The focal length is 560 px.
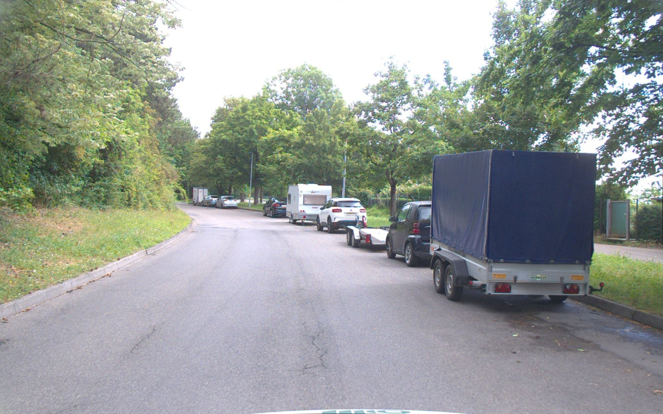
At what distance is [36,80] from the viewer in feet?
29.3

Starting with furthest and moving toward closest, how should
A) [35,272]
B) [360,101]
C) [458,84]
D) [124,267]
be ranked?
[360,101] > [458,84] > [124,267] > [35,272]

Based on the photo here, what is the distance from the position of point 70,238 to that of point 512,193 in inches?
434

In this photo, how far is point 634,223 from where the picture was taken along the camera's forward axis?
952 inches

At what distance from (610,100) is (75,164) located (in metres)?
16.1

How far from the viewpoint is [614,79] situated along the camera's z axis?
10740mm

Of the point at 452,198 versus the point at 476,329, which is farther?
the point at 452,198

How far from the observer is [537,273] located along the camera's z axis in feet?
26.5

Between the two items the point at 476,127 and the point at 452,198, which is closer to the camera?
the point at 452,198

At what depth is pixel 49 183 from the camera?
55.6 ft

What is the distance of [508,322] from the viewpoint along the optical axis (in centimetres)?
746

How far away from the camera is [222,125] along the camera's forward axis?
6747 cm

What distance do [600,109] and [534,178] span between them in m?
3.82

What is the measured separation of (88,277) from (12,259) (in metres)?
1.28

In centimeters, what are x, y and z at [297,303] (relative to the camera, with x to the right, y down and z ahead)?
(-61, 149, 871)

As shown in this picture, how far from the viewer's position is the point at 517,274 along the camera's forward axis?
8033 mm

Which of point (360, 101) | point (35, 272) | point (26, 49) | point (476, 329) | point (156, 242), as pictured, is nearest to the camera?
point (476, 329)

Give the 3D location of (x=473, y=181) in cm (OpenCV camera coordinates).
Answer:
(215, -33, 876)

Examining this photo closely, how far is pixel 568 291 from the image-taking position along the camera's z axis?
304 inches

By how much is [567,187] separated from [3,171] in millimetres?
12499

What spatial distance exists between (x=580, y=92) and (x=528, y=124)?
4.64m

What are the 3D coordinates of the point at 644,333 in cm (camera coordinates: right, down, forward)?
(380, 153, 688)

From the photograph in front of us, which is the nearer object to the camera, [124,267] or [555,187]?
[555,187]
